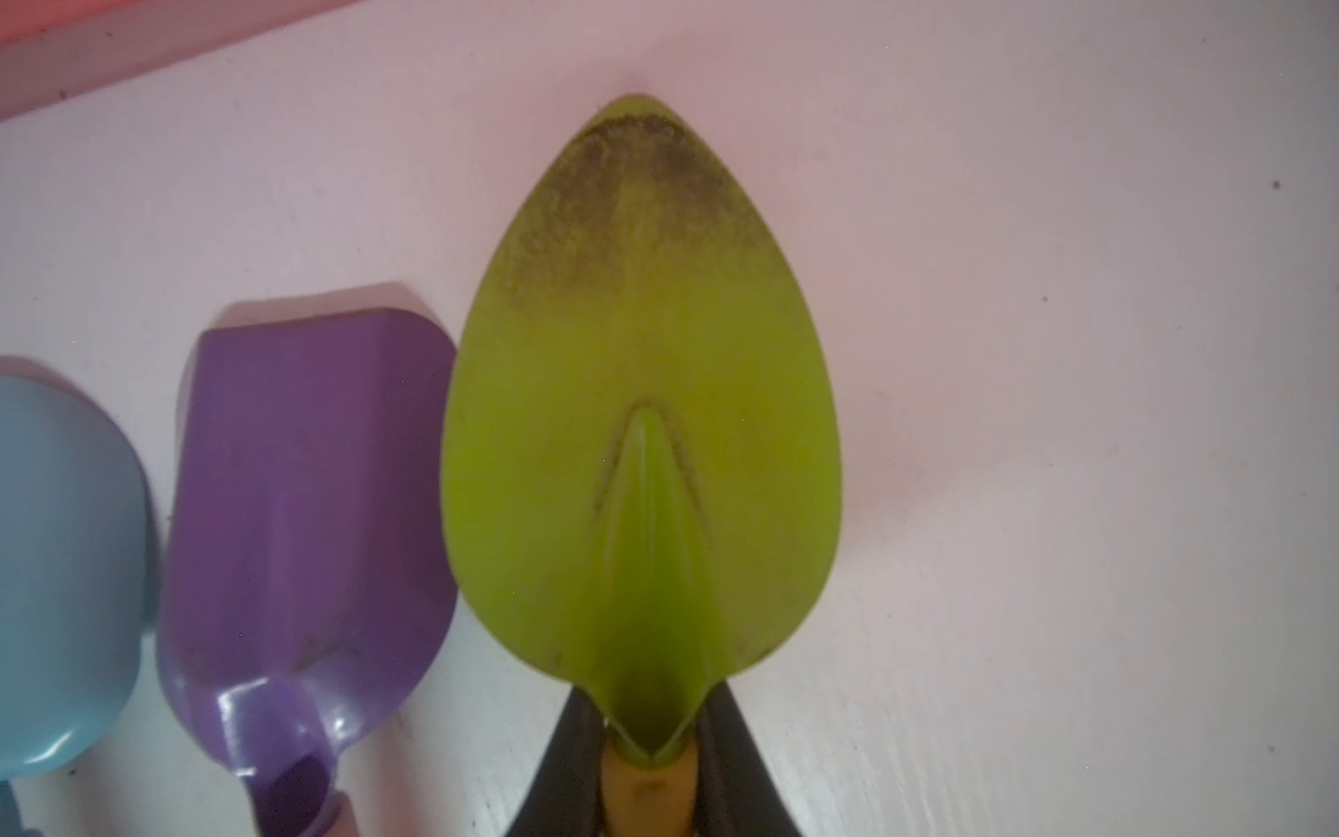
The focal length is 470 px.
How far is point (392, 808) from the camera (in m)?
0.117
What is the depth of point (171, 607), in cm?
9.4
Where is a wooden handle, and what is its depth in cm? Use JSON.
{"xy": [648, 797], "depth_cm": 6.5}
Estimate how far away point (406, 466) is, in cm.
10.2
